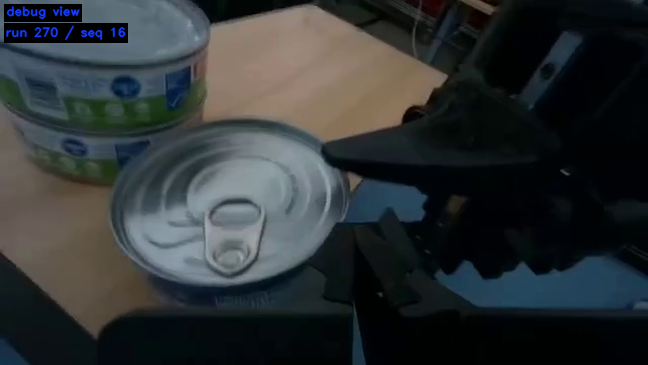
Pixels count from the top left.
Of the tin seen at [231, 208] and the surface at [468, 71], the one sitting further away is the surface at [468, 71].
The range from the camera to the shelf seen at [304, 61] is 30.8 cm.
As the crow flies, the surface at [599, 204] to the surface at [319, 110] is 18.5 cm.
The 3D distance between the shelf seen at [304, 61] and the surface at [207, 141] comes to 20.2 cm.
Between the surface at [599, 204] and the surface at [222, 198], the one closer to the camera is the surface at [222, 198].
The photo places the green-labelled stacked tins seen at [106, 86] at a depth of 11.7 cm.
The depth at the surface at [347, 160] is 12.0 cm.
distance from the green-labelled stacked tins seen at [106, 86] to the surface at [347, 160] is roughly 9.1 cm
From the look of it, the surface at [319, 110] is 25.8 cm from the camera.
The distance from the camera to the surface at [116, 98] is 12.2 cm.
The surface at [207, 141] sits 13.3 cm from the camera.
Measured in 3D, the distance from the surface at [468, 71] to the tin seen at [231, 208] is 12.4 cm.
